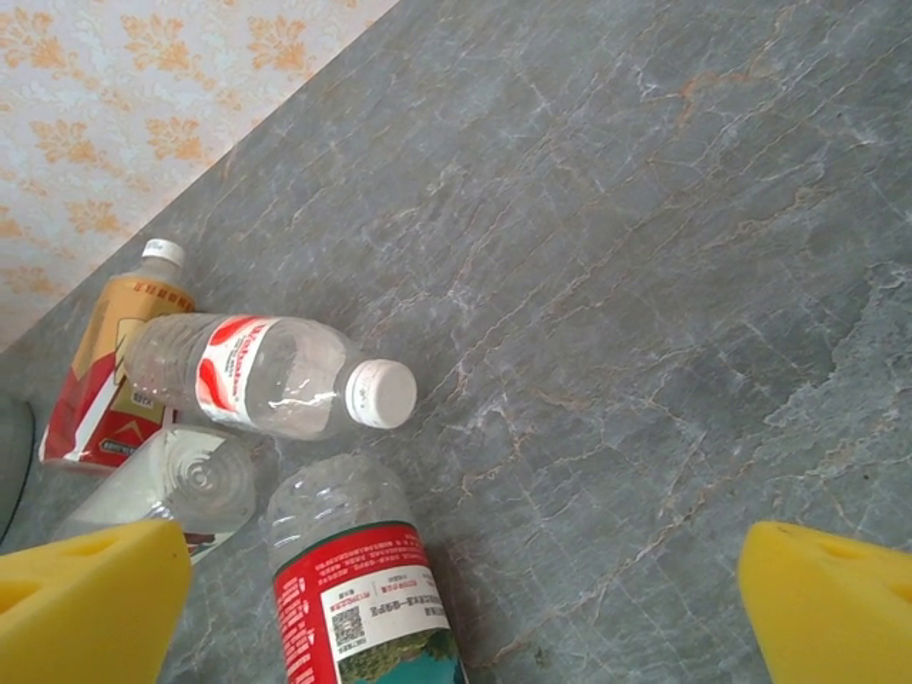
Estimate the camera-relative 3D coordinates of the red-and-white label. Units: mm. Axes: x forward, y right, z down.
(285, -117, 17)
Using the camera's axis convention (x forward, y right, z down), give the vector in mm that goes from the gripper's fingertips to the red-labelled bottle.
(109, -36, 60)
